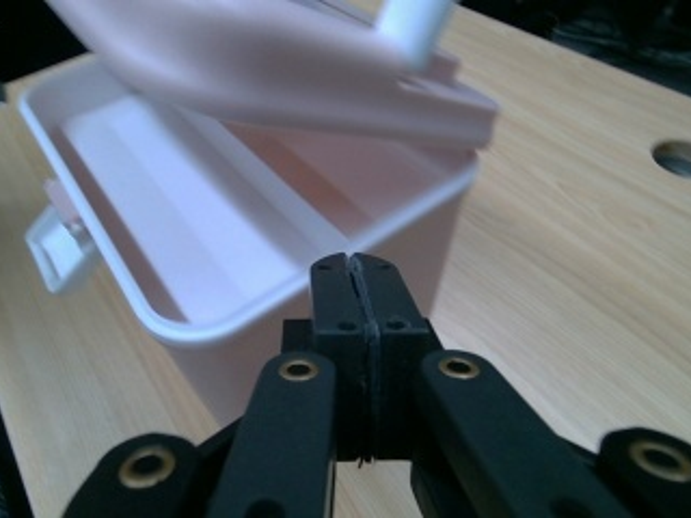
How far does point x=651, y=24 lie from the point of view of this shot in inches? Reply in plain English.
The image puts point x=651, y=24 at a depth of 62.6 inches.
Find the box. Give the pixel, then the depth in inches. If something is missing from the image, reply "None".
x=210, y=203, 9.1 inches
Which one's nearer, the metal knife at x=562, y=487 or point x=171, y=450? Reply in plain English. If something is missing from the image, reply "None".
None
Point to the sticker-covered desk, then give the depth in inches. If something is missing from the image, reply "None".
None
